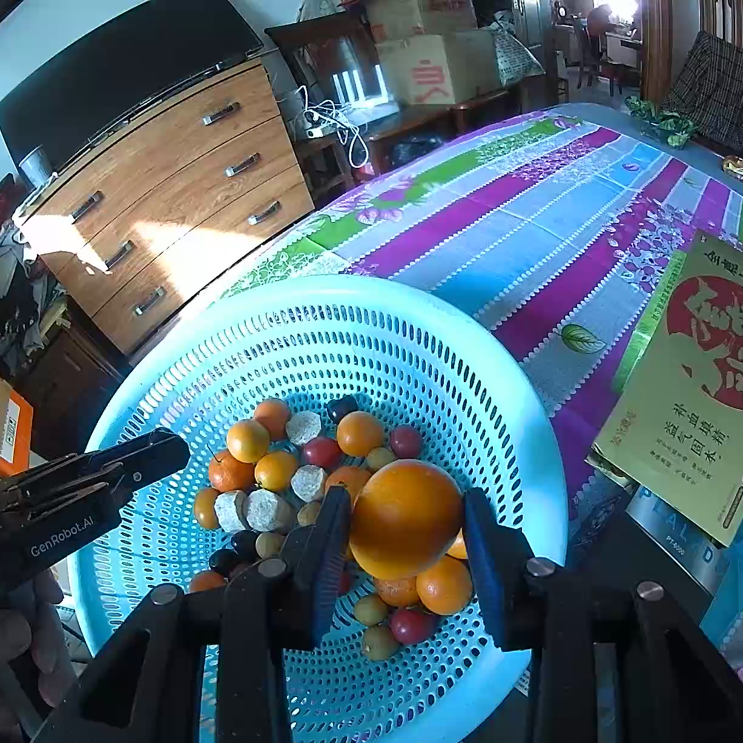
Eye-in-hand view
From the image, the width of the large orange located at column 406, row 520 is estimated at thirty-three millimetres.
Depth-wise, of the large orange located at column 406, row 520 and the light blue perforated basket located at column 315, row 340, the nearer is the large orange.
